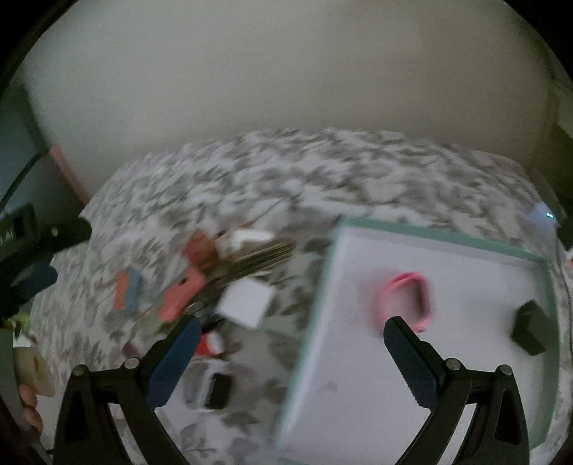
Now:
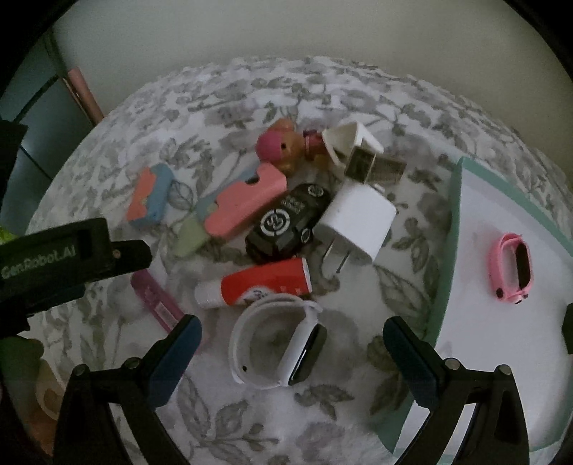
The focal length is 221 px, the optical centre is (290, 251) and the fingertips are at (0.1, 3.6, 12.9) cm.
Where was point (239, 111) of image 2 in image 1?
[180, 213]
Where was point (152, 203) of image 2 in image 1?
[129, 297]
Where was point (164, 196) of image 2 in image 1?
[135, 291]
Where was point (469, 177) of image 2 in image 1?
[358, 233]
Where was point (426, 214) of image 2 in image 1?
[314, 279]
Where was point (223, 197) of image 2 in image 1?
[167, 295]
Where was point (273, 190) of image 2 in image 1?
[196, 286]
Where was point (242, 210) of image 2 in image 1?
[179, 303]
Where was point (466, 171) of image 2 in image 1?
[351, 230]
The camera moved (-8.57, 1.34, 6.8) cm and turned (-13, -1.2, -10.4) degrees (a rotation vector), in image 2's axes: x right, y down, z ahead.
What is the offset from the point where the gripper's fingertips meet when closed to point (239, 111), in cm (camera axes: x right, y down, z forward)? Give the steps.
In image 1: (180, 213)
Lens distortion: too large to triangulate
Depth ≈ 23.4 cm
Right of the camera ≈ -6.5 cm
Down from the camera ≈ -17.9 cm
From the fingertips = (right, down, depth) - fingertips = (-6.5, -17.9, 23.4) - (0.1, 3.6, 12.9) = (-6.6, -21.5, 10.5) cm
Between the fingers? no
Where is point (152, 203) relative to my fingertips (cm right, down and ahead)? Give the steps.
In image 1: (129, 297)
Lens distortion: too large to triangulate
Depth ≈ 16.8 cm
Right of the camera ≈ -12.4 cm
Down from the camera ≈ -4.4 cm
From the fingertips = (right, down, depth) - fingertips = (-12.4, -4.4, 16.8) - (0.1, 3.6, 12.9) = (-12.5, -8.0, 3.9) cm
Between the fingers? no
